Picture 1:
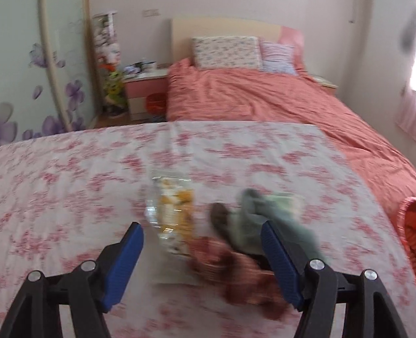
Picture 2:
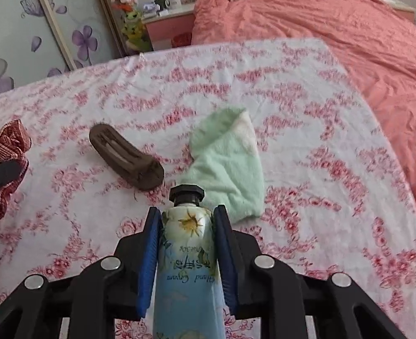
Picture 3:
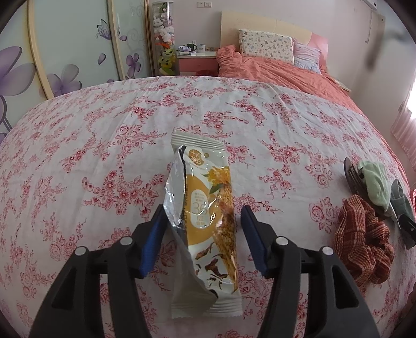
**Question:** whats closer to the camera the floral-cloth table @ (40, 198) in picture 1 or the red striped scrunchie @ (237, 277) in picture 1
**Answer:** the red striped scrunchie

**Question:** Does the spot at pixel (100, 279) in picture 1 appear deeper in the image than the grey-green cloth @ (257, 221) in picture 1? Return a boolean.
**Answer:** False

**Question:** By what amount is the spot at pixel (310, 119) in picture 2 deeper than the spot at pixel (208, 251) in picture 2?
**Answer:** 13.9 cm, approximately.

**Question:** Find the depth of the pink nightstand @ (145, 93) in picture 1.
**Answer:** Approximately 172.0 cm.

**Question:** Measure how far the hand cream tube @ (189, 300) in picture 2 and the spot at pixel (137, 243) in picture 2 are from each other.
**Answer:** Estimated: 2.9 cm.

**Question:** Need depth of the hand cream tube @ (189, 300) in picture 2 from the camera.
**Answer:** 8.7 cm, roughly.

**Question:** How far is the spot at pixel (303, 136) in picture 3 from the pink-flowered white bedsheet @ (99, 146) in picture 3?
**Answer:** Roughly 26.5 cm.

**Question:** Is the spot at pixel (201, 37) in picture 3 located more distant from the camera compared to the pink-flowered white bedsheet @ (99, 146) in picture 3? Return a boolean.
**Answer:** True

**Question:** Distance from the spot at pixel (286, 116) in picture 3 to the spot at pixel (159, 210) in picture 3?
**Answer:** roughly 22.1 cm

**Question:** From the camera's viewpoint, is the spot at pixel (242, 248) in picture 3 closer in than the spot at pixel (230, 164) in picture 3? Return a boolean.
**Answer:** True

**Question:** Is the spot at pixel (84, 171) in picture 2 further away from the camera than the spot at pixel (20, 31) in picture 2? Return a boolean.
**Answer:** False

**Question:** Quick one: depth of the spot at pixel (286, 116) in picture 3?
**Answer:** Somewhere near 22.1 cm.

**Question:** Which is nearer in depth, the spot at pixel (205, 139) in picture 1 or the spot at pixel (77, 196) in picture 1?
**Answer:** The spot at pixel (77, 196) in picture 1 sits closer.

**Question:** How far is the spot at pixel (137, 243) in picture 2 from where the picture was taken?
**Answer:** The depth is 8.7 cm.

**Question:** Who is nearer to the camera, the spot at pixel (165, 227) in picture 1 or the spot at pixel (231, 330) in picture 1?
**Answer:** That's the spot at pixel (231, 330) in picture 1.

